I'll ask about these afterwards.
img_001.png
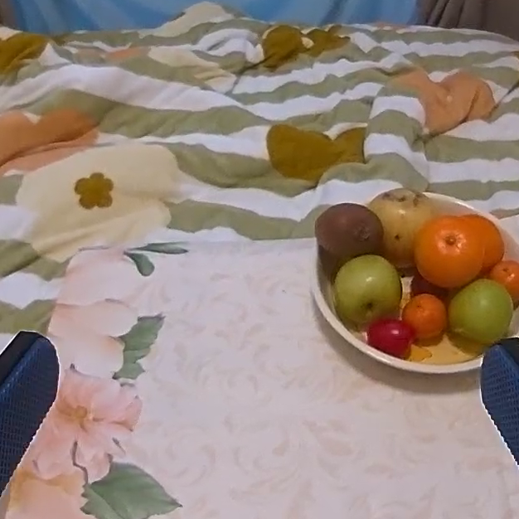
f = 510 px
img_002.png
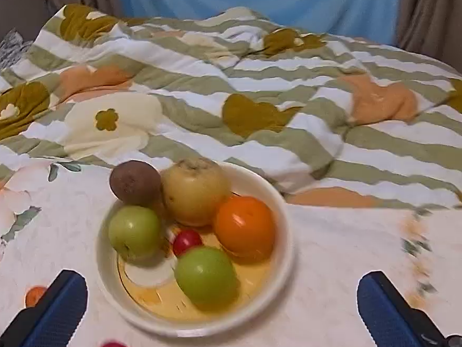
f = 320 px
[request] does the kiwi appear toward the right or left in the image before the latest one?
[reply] Right
